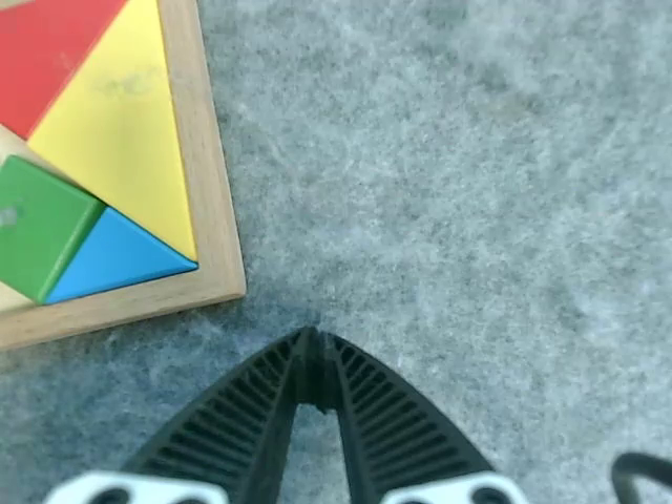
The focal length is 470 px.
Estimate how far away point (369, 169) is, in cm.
13.9
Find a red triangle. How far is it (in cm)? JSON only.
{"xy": [47, 36], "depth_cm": 15.0}
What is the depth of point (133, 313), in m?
0.134
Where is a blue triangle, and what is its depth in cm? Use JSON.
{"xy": [120, 254], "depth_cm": 13.6}
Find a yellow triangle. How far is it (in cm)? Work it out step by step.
Location: (108, 131)
Edges: (35, 150), (176, 127)
Apparent span = √((176 - 35)² + (150 - 127)²) = 143 px
True span ≈ 4.5 cm
Distance from the camera = focal length × true span / apparent span = 470 × 4.5 / 143 = 14.8 cm
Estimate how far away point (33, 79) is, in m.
0.148
